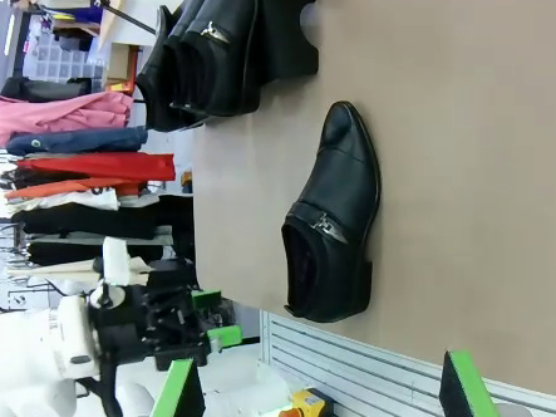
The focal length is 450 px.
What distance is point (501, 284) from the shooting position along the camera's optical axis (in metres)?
0.39

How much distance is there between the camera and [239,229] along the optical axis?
89.4 centimetres

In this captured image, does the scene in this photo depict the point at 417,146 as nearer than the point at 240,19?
Yes

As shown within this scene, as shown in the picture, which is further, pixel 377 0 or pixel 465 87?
pixel 377 0

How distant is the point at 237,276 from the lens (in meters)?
0.90

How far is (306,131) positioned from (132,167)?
159.9 centimetres

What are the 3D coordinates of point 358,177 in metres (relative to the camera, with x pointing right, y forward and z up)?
(0.094, 0.529, 0.037)

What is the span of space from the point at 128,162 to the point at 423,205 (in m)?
1.85

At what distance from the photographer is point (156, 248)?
2.24 metres

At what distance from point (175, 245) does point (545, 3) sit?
2.16 metres

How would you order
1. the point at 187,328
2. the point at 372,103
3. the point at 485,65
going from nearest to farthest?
1. the point at 485,65
2. the point at 187,328
3. the point at 372,103

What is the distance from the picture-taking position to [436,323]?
18.19 inches

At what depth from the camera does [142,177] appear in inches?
83.99

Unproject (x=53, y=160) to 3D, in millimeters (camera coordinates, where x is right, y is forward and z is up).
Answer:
(-1061, 1964, 237)

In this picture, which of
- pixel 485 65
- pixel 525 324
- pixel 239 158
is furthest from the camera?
pixel 239 158

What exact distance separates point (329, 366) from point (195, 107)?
555 mm

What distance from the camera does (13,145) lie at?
6.335 ft

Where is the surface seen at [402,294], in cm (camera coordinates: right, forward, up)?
(14.4, 50.9, -10.0)

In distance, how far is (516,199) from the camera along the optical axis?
0.38 m

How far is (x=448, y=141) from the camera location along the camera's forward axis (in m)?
0.45

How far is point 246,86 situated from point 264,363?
2.388ft

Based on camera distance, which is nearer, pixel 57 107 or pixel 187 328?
pixel 187 328

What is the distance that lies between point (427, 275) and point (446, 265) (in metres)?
0.03
